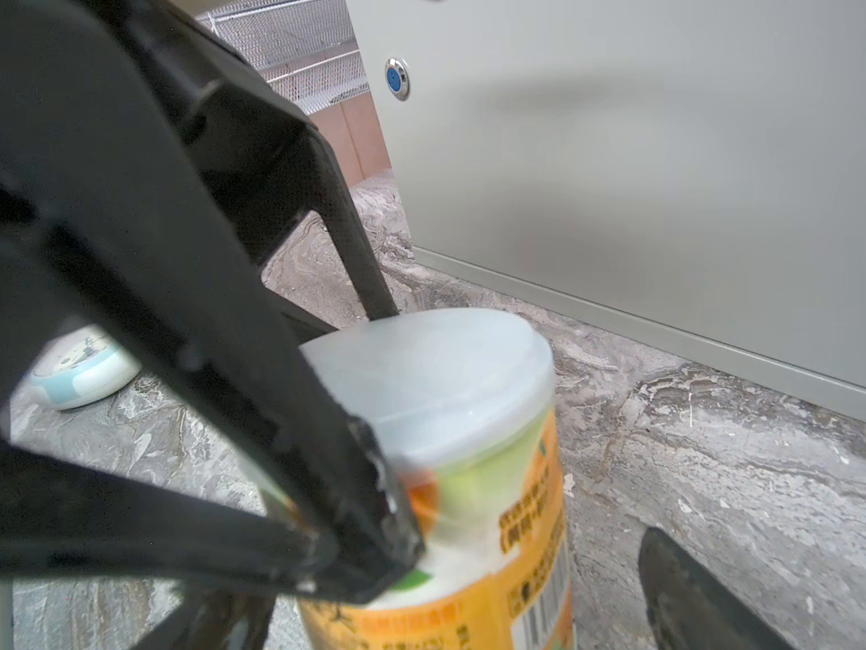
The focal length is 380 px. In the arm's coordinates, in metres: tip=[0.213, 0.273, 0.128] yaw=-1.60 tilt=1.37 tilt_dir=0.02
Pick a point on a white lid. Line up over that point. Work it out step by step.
White lid: pixel (469, 405)
Spot straight below the gripper: (452, 549)
Error right in the image ≈ 0.012 m
Error up in the image ≈ 0.002 m
Image right, in the arm's axes = (cos(yaw), sin(yaw)) = (cos(-1.60), sin(-1.60)) = (-0.029, -1.000)
Image up, in the arm's axes = (-sin(yaw), cos(yaw)) = (1.000, -0.029)
Move = error right × image right + error up × image up = 0.012 × (-0.029, -1.000) + 0.002 × (1.000, -0.029) = (0.002, -0.012) m
Target = tip + move = (0.213, 0.273) + (0.002, -0.012) = (0.215, 0.261) m
Length of the move = √(0.002² + (-0.012)²) = 0.012 m
Already lined up (within 0.02 m)? 0.012 < 0.02, so yes
